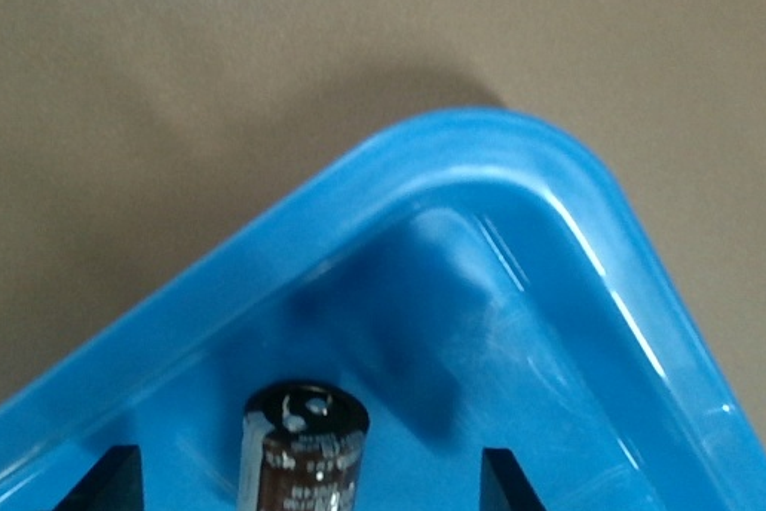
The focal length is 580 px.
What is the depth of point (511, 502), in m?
0.12
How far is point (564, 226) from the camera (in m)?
0.11
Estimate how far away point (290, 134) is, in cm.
13.4
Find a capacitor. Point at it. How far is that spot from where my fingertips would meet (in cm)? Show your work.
Where the fingertips would meet: pixel (311, 479), depth ≈ 16.4 cm
Capacitor: pixel (305, 427), depth ≈ 13.2 cm
Forward = object depth - fingertip depth = 13.2 - 16.4 = -3.2 cm
Right of the fingertips ≈ 0.1 cm
Down from the fingertips ≈ -2.4 cm
Straight-line distance = √(forward² + right² + down²) = √((-3.2)² + 0.1² + (-2.4)²) = 4.0 cm
